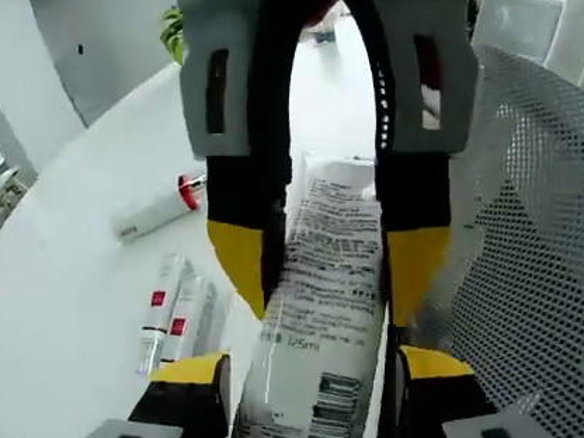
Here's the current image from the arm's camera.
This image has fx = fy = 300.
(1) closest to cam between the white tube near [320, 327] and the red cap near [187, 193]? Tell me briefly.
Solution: It looks like the white tube is nearer.
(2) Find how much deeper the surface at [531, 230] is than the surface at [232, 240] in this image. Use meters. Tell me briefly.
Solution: The surface at [531, 230] sits 0.035 metres further back.
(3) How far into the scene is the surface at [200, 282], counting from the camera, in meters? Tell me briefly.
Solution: Its depth is about 0.241 metres.
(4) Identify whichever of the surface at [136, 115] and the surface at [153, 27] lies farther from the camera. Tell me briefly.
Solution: It's the surface at [153, 27].
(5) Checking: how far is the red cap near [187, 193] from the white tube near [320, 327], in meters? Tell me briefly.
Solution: Looks like 0.289 metres.
